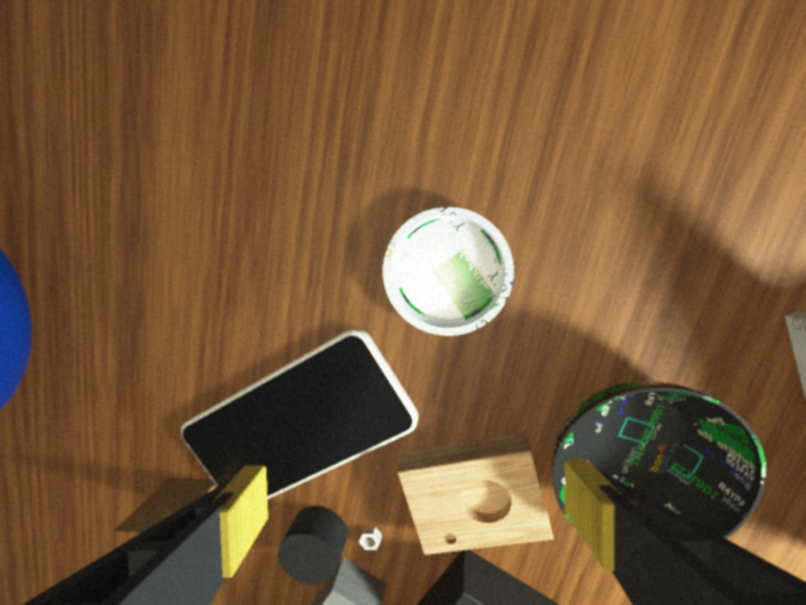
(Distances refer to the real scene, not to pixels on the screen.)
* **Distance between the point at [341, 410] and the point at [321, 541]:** 3.5 in
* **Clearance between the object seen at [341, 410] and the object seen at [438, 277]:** 1.1 in
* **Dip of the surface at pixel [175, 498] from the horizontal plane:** 90 degrees
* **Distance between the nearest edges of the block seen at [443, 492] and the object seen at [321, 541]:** 2.2 in
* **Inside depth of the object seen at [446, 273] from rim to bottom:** 0.4 in
